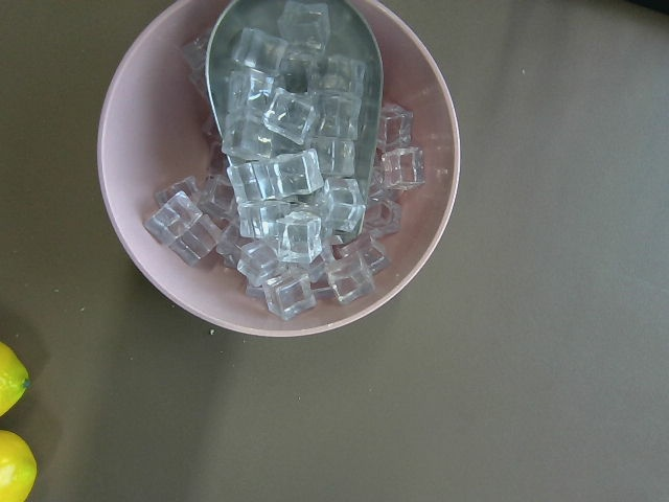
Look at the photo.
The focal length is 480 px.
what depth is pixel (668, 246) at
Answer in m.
Maybe 0.371 m.

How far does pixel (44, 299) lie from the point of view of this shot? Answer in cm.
Roughly 36.6 cm.

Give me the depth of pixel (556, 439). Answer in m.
The camera is 0.378 m from pixel (556, 439).

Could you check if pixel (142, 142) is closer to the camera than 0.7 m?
yes

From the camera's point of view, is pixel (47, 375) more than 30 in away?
no

